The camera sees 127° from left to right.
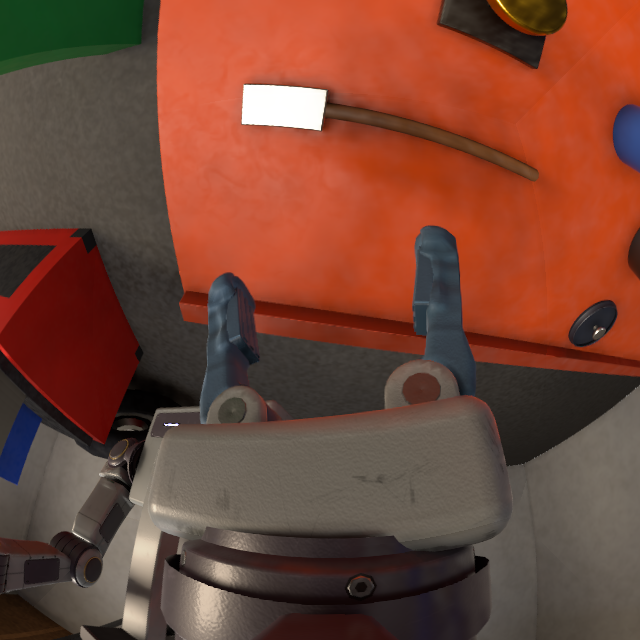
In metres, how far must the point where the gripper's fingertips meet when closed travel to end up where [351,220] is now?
0.22

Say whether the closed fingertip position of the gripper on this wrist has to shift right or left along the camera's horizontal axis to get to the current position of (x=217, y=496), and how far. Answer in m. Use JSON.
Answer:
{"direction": "left", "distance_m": 0.022}

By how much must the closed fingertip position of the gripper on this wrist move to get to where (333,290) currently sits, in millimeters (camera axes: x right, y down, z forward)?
(15, -18, 277)

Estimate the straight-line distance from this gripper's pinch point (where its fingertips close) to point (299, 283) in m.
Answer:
0.28

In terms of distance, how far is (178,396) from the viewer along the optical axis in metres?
2.65

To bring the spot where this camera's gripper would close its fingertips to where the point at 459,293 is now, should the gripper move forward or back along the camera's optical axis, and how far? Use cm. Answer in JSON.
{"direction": "back", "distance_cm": 3.9}

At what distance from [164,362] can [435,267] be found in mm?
2528

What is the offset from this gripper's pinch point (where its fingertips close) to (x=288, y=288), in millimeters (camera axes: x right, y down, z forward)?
(-47, -22, 280)

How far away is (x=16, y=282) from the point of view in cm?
89.3

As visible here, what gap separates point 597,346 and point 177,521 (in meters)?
0.78

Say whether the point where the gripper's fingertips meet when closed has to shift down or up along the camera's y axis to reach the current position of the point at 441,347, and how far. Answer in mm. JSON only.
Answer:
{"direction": "down", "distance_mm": 30}

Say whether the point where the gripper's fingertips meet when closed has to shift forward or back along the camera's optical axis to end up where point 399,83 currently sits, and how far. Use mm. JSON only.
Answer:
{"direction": "forward", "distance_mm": 80}

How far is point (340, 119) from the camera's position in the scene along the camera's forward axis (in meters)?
0.23

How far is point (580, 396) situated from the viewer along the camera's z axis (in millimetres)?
2314

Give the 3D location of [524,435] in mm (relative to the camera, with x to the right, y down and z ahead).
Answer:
(2822, 1594, 3078)

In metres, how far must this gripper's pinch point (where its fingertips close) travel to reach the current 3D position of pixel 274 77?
0.23

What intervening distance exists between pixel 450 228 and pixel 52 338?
1.74m

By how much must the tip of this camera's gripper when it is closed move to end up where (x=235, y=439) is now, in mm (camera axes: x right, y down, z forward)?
(-20, 46, -69)

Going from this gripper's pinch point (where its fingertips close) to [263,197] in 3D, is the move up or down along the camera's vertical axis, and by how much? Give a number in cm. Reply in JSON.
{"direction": "up", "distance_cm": 11.6}

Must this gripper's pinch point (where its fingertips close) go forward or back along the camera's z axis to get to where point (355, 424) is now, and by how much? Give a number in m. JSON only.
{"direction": "back", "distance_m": 0.073}
